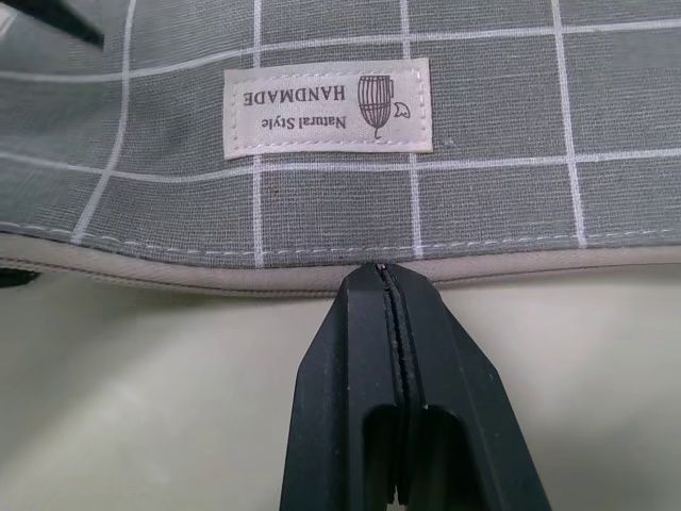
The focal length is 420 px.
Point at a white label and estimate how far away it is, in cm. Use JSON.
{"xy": [327, 108], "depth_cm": 10.2}
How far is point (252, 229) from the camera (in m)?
0.097
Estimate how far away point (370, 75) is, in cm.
10.2
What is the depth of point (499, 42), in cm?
10.3
